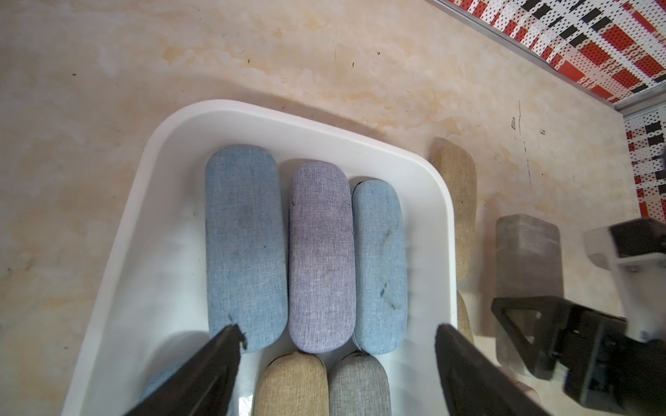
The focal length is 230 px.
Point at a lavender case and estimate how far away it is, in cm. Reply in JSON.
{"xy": [321, 251], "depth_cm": 20.3}
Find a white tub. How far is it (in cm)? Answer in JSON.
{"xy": [151, 202], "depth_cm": 14.9}
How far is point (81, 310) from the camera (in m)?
0.176
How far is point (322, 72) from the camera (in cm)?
28.6
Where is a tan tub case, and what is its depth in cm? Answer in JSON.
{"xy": [291, 385], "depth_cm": 17.8}
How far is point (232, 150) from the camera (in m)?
0.200
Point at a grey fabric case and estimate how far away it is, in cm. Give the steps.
Pixel: (358, 385)
Edges: (329, 383), (388, 383)
Size in the image = 388 - 329 = 59 px
True size ≈ 5.4 cm
Depth = focal length · true size / size in the image = 230 · 5.4 / 59 = 21.1 cm
